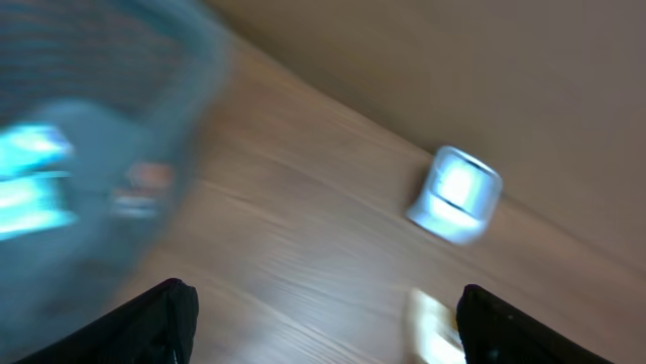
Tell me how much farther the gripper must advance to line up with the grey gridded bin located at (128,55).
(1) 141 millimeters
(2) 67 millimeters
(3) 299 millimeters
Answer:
(3) 299 millimeters
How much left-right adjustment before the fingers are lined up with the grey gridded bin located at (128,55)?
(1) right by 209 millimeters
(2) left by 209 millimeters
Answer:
(2) left by 209 millimeters
